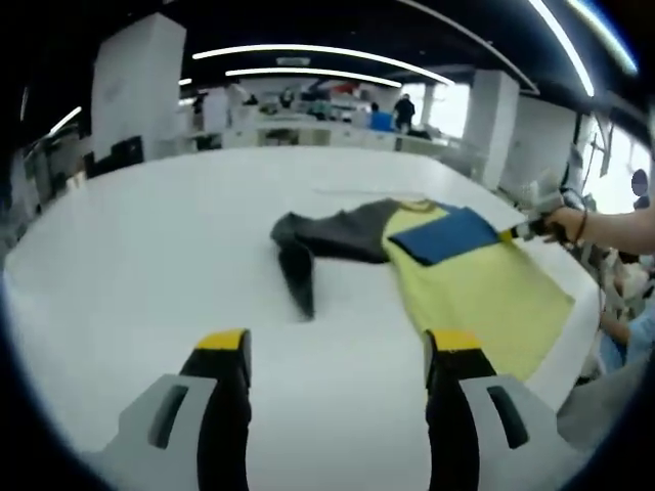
Depth-wise, which is further back, the surface at [421, 360] or the yellow shirt located at [466, 276]? the yellow shirt located at [466, 276]
Depth-wise, which is further back, the surface at [214, 380] or the surface at [277, 417]? the surface at [277, 417]
Depth-wise, which is further back, the surface at [254, 178] or the surface at [314, 376]? the surface at [254, 178]
Depth-wise, which is further back, the surface at [341, 301] or the surface at [484, 175]? the surface at [484, 175]
Estimate the true distance between the yellow shirt located at [466, 276] and the surface at [214, 380]. 33.6 centimeters
I'm wondering how far the surface at [421, 360] is from the surface at [254, 178]. 56.9 centimeters
